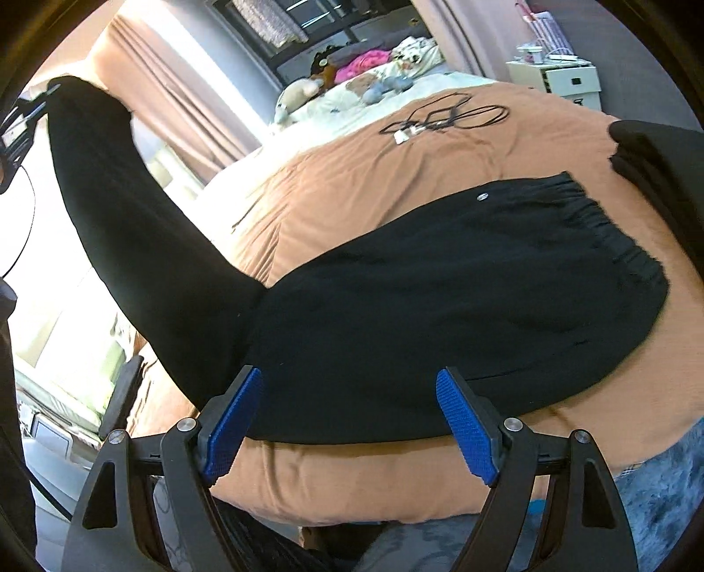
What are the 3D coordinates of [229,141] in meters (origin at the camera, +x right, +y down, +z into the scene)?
(-0.758, -0.975, 1.392)

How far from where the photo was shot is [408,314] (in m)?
0.265

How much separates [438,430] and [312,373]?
146 mm

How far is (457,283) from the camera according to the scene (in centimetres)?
25.2

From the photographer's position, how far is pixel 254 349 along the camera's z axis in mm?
350

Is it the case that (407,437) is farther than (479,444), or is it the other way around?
(407,437)

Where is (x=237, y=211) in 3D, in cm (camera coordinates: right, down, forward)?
(-43.8, -32.8, 96.4)

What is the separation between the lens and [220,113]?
1.283 m

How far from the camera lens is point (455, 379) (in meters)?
0.100

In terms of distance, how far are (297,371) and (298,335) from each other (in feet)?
0.162

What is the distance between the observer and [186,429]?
2.54 inches

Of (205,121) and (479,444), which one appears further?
(205,121)

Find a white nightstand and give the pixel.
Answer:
(554,79)

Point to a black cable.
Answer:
(440, 119)

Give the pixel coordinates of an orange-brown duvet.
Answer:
[352,185]

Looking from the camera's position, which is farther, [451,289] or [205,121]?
[205,121]

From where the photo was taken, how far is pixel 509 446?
0.199 ft

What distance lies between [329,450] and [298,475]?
4.4 centimetres

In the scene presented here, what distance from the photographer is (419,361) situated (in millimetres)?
230

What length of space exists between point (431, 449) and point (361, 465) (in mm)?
63

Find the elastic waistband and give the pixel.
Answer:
(607,229)
